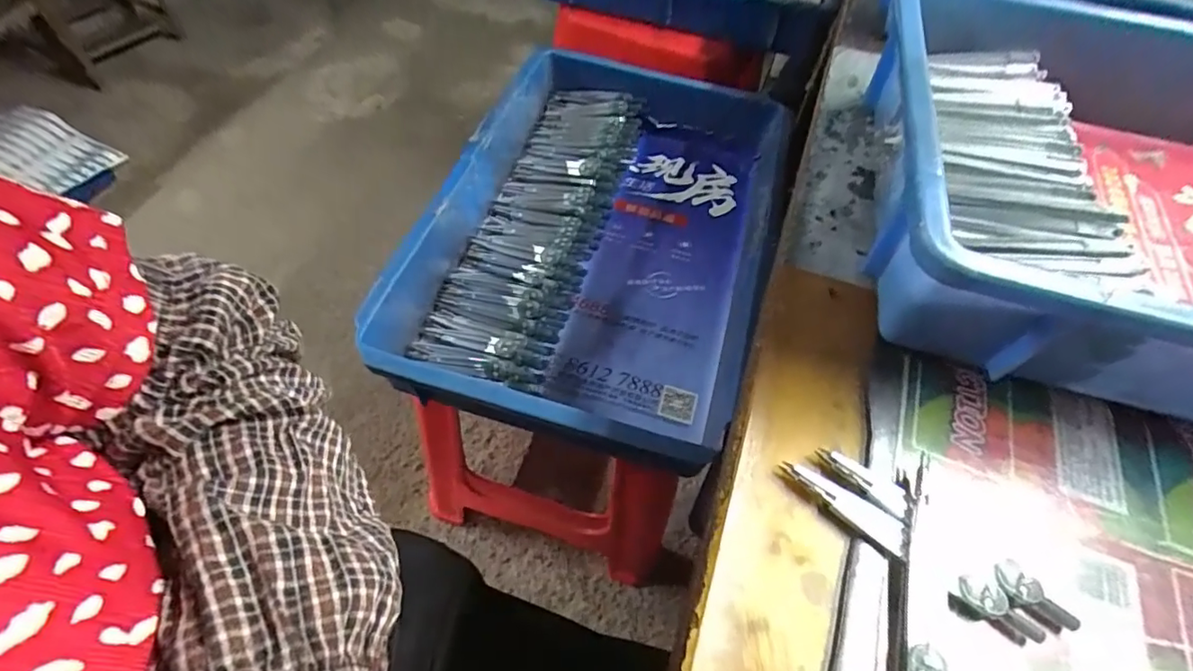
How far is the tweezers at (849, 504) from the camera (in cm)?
24.5
